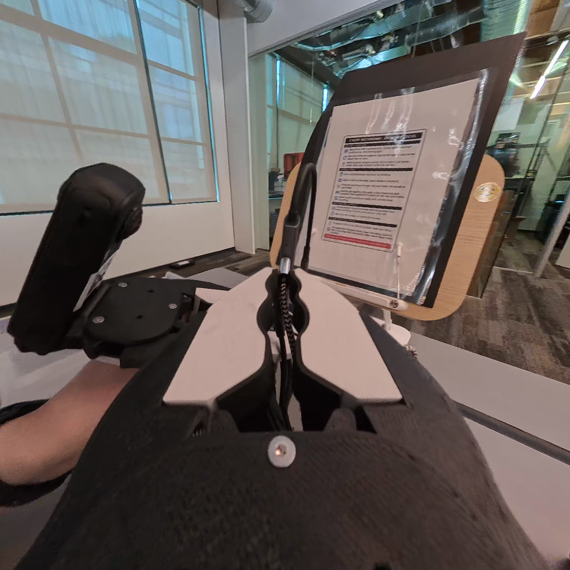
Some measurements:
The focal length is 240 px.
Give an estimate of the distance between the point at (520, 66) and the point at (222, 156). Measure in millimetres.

5204

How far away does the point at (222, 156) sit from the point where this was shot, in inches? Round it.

130

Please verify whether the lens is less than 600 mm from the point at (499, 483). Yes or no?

yes

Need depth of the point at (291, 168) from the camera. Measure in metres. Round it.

3.95

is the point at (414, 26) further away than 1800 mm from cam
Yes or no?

yes

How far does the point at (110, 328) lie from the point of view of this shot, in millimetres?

139

